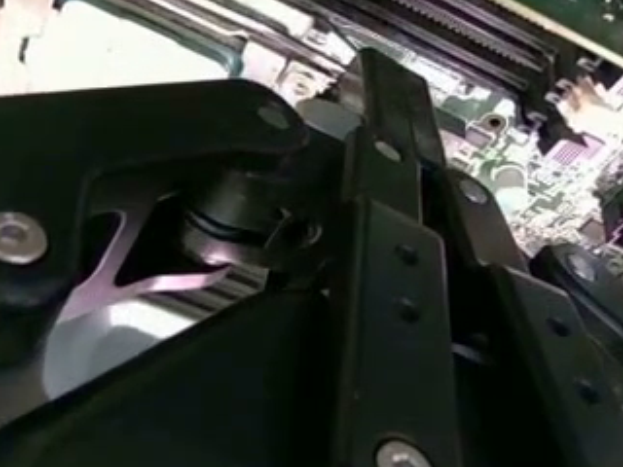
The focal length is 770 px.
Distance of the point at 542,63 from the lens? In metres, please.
0.157 metres.

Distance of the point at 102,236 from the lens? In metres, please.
0.100 metres.

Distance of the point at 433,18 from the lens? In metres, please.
0.159 metres.

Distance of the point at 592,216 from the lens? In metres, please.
0.197 metres.

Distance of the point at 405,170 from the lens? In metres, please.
0.119 metres.

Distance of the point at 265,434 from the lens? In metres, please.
0.074 metres.

